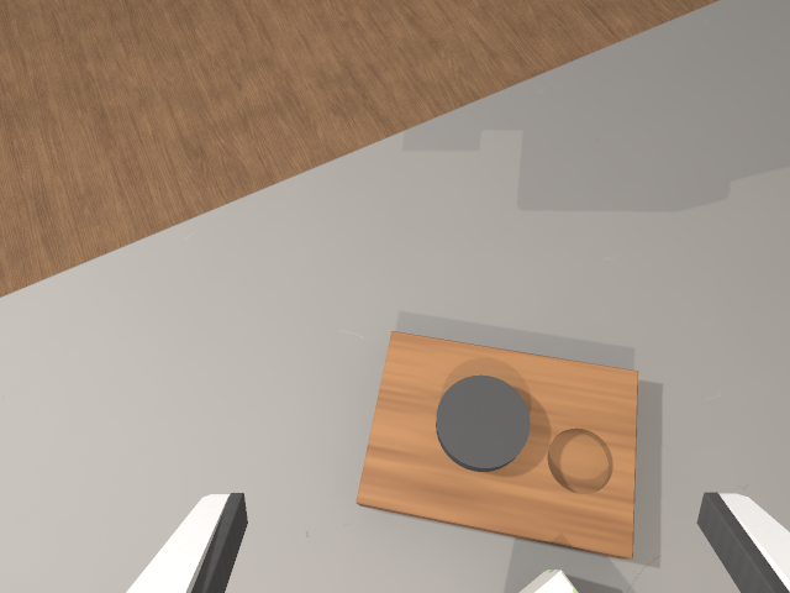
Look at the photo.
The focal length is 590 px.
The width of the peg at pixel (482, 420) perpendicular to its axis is 0.04 meters.
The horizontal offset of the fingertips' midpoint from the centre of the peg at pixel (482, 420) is 0.04 meters.
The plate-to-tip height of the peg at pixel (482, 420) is 0.01 meters.
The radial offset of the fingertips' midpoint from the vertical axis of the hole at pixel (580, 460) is 0.06 meters.
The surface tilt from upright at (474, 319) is 90°.
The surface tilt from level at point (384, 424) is 0°.
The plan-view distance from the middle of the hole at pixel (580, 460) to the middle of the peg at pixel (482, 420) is 0.04 meters.
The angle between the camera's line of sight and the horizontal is 66°.
